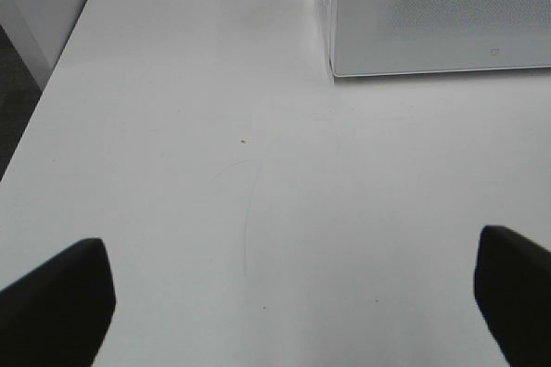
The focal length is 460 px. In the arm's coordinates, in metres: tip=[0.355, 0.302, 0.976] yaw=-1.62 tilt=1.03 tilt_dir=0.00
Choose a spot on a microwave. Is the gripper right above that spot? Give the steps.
Microwave: pixel (401, 16)
Going straight down, the gripper lands: below the picture
Error right in the picture ~ 0.100 m
Error up in the picture ~ 0.366 m
Picture right, in the arm's axes = (cos(yaw), sin(yaw)) = (cos(-1.62), sin(-1.62)) = (-0.049, -0.999)
Picture up, in the arm's axes = (-sin(yaw), cos(yaw)) = (0.999, -0.049)
Move = error right * picture right + error up * picture up = 0.100 * (-0.049, -0.999) + 0.366 * (0.999, -0.049) = (0.361, -0.118) m
Target = tip + move = (0.355, 0.302) + (0.361, -0.118) = (0.716, 0.184) m
Length of the move = sqrt(0.361**2 + (-0.118)**2) = 0.380 m
Lined up (within 0.02 m)? 0.380 >= 0.02, so no
